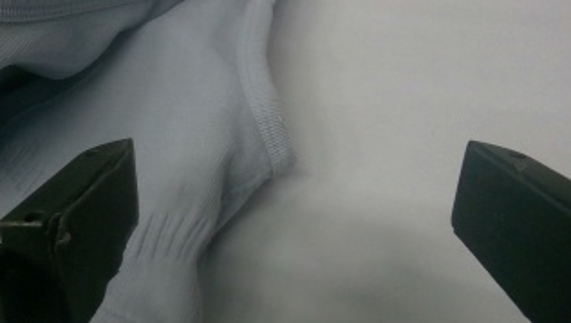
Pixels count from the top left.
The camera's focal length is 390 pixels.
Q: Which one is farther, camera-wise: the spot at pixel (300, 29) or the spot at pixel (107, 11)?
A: The spot at pixel (300, 29)
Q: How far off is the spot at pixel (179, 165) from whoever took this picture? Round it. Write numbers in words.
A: Sixteen centimetres
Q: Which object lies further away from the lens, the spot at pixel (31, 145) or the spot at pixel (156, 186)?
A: The spot at pixel (31, 145)
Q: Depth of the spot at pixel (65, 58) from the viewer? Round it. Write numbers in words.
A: Seventeen centimetres
